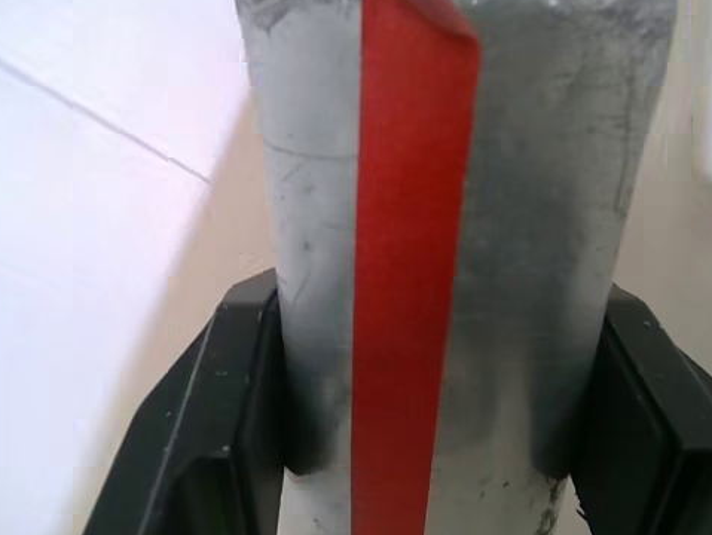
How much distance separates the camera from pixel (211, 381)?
It's roughly 6.5 cm from the lens.
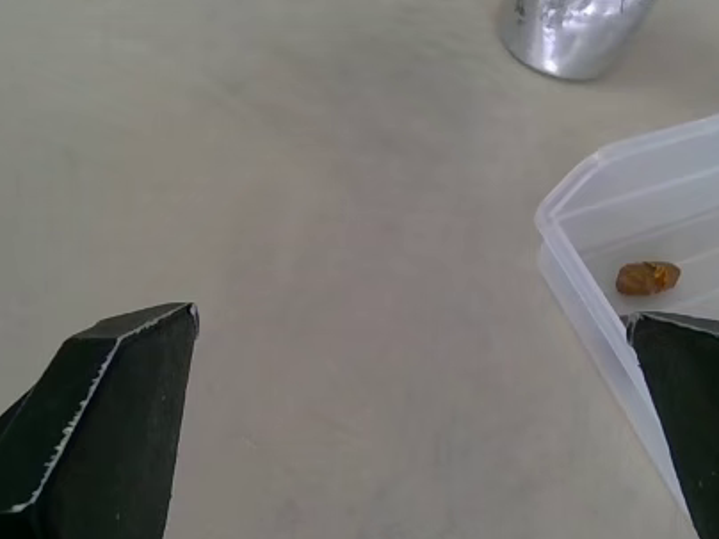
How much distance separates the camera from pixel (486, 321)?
It's roughly 22.2 cm from the lens.
